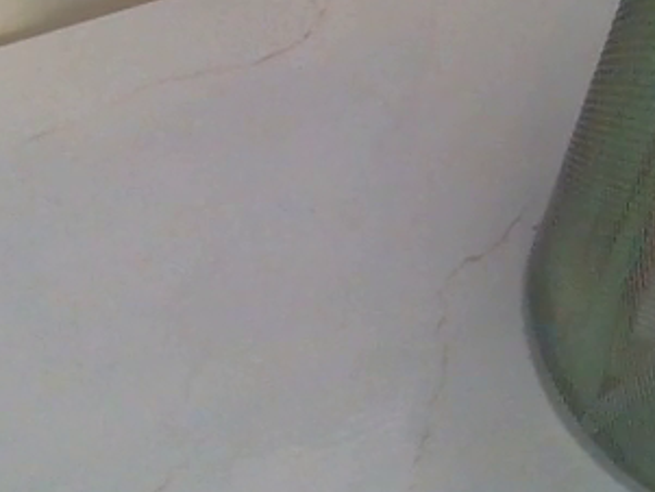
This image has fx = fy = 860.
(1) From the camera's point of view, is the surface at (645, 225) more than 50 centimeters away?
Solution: no
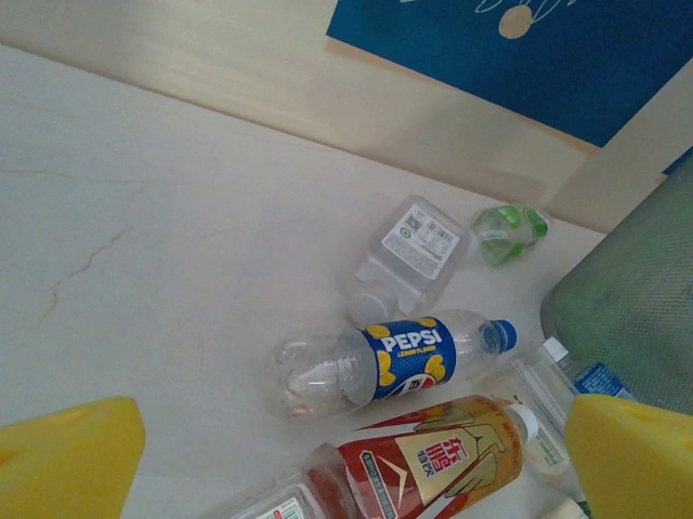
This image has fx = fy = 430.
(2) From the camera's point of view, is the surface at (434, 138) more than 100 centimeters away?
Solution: no
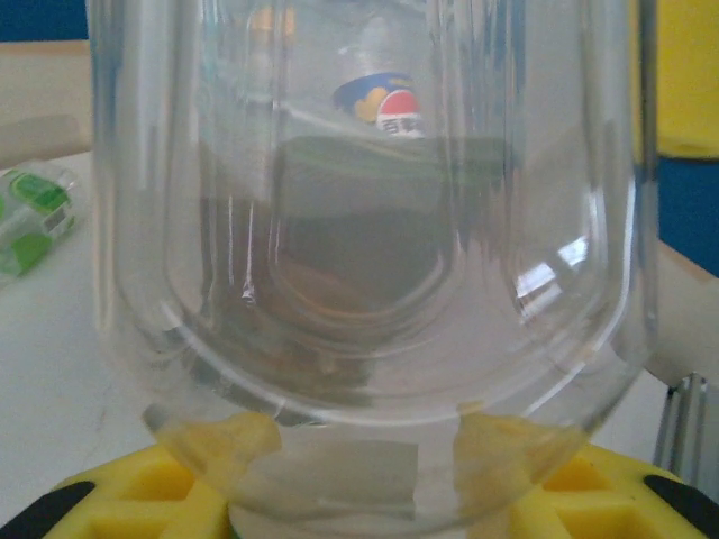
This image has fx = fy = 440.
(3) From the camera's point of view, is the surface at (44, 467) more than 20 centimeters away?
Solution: yes
